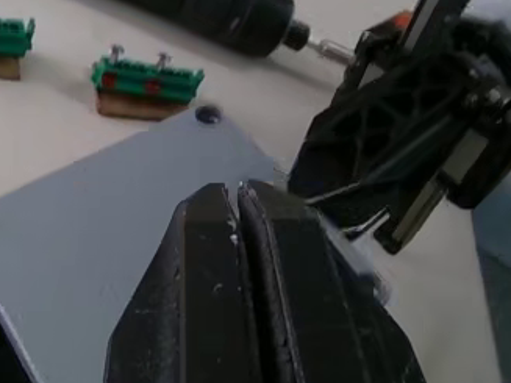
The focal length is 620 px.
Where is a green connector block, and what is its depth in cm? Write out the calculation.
Position in the image: (127, 77)
Edges: (93, 72), (198, 88)
Size in the image = √((198 − 93)² + (88 − 72)²) = 106 px
Real size ≈ 4.7 cm
Depth = focal length × real size ÷ size in the image = 620 × 4.7 ÷ 106 = 27.5 cm
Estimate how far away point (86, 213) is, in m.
0.152
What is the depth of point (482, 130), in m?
0.181
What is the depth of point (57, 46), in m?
0.279
